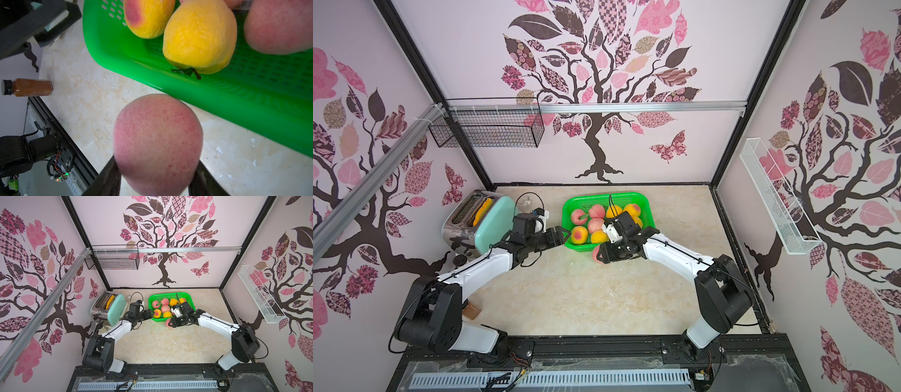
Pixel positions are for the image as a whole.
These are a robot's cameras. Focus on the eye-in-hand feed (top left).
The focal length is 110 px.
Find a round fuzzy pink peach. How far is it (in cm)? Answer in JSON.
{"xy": [157, 135], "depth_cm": 6.8}
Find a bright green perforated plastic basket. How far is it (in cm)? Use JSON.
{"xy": [220, 95], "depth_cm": 8.5}
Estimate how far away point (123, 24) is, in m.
0.175
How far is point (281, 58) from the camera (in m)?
0.130
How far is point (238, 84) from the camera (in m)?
0.145
